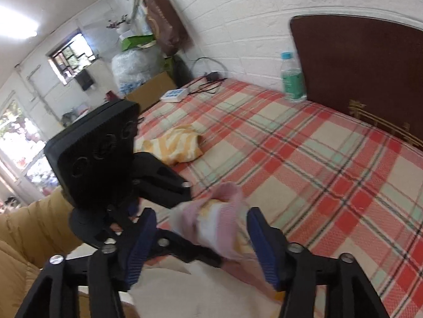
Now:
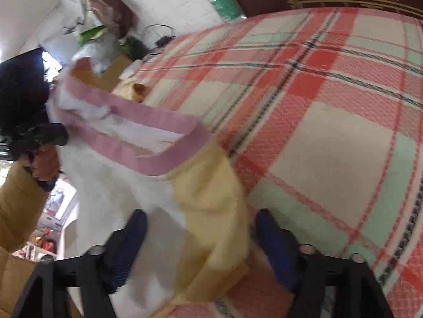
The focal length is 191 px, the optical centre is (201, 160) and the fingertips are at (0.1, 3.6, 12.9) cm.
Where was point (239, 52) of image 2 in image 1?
[305, 159]
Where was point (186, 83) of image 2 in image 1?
[254, 165]
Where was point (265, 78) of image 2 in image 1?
[324, 205]
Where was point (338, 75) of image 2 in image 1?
[367, 221]
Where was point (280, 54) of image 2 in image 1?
[337, 181]
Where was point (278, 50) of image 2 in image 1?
[336, 177]
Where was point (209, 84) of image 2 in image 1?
[279, 184]
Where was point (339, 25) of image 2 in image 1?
[382, 165]
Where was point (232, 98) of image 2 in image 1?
[298, 212]
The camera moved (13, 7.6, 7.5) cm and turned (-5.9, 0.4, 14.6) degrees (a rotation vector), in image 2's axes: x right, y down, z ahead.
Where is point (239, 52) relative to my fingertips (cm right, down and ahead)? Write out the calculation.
Same point in image 1: (305, 159)
Lens distortion: too large to triangulate
Depth: about 25.3 cm
Right of the camera: about 5.8 cm
Down from the camera: about -16.4 cm
From the fingertips = (right, down, depth) - fingertips = (5.8, -16.4, 25.3) - (0.1, 3.6, 12.9) = (5.7, -20.0, 12.4) cm
Is that point where the fingertips would close? no
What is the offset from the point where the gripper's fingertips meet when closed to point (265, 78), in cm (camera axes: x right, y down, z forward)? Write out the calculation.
Same point in image 1: (324, 205)
Lens distortion: too large to triangulate
Depth: about 17.4 cm
Right of the camera: about 6.5 cm
Down from the camera: about -8.3 cm
From the fingertips = (right, down, depth) - fingertips = (6.5, -8.3, 17.4) - (0.1, 3.6, 12.9) = (6.4, -11.9, 4.5) cm
Is that point where the fingertips would close? no
